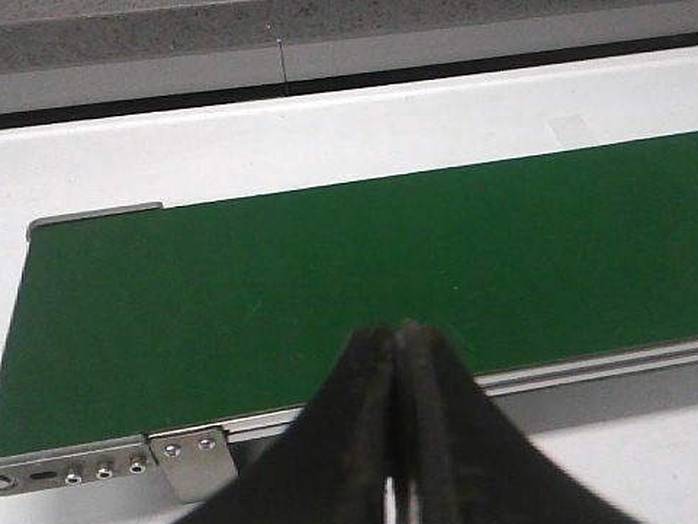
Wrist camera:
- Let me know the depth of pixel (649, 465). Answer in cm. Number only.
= 38.3
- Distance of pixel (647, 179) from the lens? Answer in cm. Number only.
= 42.3
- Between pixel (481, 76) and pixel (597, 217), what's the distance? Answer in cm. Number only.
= 25.3
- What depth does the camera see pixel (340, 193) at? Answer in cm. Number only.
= 43.4
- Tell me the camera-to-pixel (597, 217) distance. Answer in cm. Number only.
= 40.7
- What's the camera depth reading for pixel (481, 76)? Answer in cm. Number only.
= 61.6
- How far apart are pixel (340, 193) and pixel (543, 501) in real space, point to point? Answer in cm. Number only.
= 37.0
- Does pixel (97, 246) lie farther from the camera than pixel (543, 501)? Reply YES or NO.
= YES
